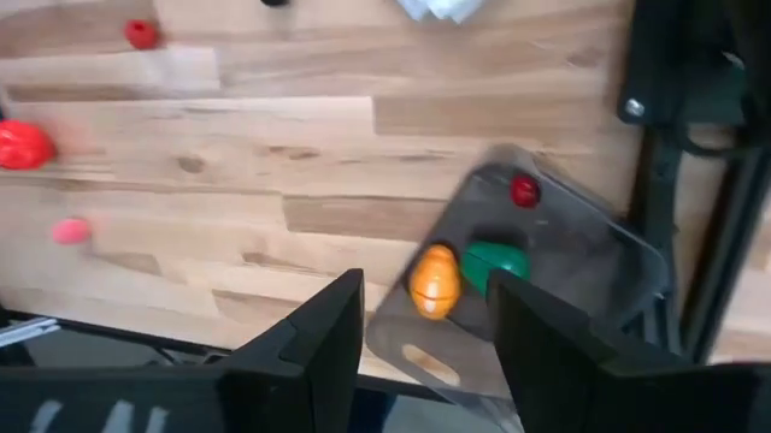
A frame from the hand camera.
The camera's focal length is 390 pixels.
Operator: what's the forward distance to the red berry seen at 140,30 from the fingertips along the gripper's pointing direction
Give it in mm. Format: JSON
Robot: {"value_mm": 279}
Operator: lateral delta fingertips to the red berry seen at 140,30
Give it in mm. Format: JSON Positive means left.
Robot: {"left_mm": 233}
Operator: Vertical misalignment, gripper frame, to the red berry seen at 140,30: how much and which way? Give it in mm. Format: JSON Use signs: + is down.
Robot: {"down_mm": -90}
